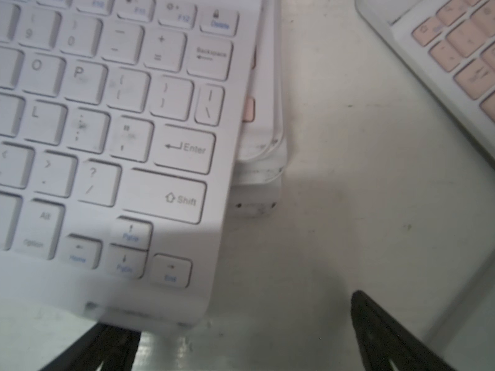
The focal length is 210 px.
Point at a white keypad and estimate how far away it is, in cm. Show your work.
Position in the image: (84, 135)
Edge pixels: (66, 126), (106, 134)
Apparent span = sqrt((106 - 66)^2 + (134 - 126)^2) = 41 px
Real span: about 1.8 cm
Distance from the camera = focal length * real span / apparent span = 210 * 1.8 / 41 = 9.2 cm
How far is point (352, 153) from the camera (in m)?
0.109
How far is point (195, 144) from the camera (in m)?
0.087
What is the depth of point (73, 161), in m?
0.086
